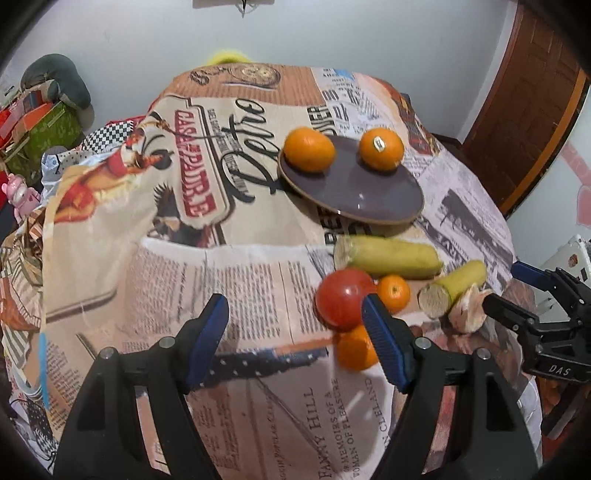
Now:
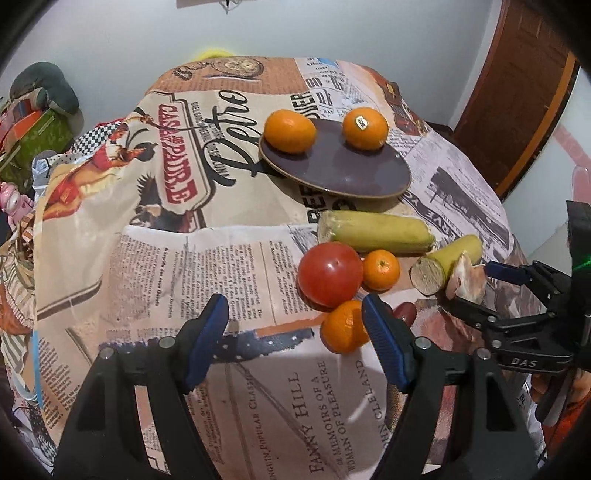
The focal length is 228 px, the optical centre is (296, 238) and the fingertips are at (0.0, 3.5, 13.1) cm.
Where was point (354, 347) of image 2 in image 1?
[365, 366]
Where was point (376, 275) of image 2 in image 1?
[389, 300]
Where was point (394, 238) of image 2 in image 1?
[406, 264]
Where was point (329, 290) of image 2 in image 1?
[345, 314]
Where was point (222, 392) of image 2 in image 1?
[243, 406]
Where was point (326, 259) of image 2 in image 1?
[343, 285]
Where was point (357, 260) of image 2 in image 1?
[371, 286]
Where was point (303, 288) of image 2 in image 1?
[321, 311]
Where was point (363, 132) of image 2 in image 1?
[380, 154]
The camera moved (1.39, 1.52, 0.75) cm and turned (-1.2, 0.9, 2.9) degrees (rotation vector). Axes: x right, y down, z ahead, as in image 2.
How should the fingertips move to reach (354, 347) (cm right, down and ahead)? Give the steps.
Match in image 1: (365, 366)
Lens distortion: too large to triangulate
Depth by eye ≈ 13.3 cm
Right of the camera ≈ 3.8 cm
Down from the camera ≈ 7.1 cm
From the fingertips = (right, down, depth) − fingertips = (3.8, 7.1, 13.3) − (0.0, 3.5, 13.1) = (3.8, 3.6, 0.2) cm
Would the fingertips close on that exact spot? no
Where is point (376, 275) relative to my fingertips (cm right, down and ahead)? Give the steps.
Match in image 1: (389, 300)
Lens distortion: too large to triangulate
Depth by eye ≈ 17.0 cm
Right of the camera ≈ 6.4 cm
Down from the camera ≈ 2.9 cm
From the fingertips = (right, down, depth) − fingertips = (6.4, 2.9, 17.0) − (0.0, 3.5, 13.1) = (6.4, -0.6, 3.9) cm
Would the fingertips close on that exact spot? no
